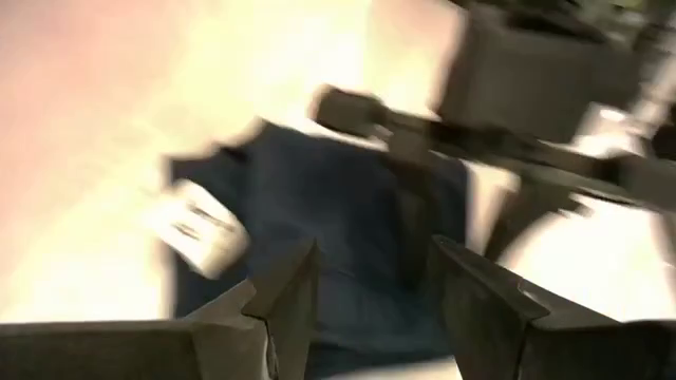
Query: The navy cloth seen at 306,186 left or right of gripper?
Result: Left.
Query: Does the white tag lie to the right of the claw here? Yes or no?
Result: No.
